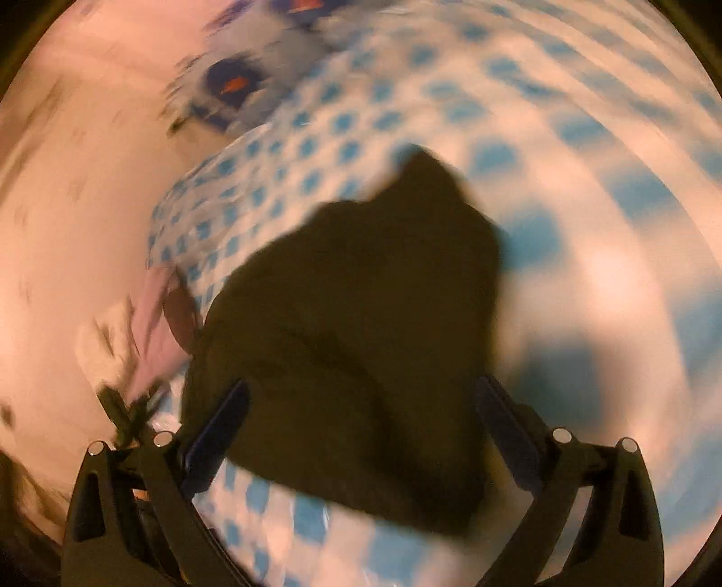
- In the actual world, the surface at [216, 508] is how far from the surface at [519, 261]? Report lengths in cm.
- 57.2 cm
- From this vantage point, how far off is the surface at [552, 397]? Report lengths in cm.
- 12.7 cm
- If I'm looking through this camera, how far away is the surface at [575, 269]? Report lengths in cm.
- 14.3 cm
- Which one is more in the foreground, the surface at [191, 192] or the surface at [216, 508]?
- the surface at [216, 508]
